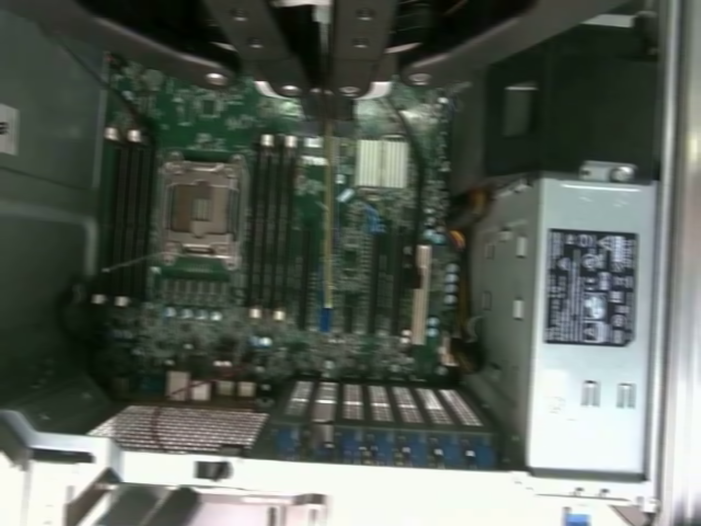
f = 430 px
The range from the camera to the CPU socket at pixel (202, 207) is 15.0 in.
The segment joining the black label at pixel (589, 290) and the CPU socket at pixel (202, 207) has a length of 12.1 in.
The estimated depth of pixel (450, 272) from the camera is 15.0 in.
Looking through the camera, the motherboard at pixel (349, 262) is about 15.1 in away.
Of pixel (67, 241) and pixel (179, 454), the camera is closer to pixel (179, 454).
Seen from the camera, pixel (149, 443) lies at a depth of 10.9 in.
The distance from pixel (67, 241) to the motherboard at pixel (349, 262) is 9.2 in.
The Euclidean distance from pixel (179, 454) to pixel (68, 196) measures 9.2 in.
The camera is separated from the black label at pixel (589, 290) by 9.4 in.
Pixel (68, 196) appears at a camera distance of 13.5 in.
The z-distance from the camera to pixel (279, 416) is 11.2 in.
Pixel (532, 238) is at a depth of 9.9 in.
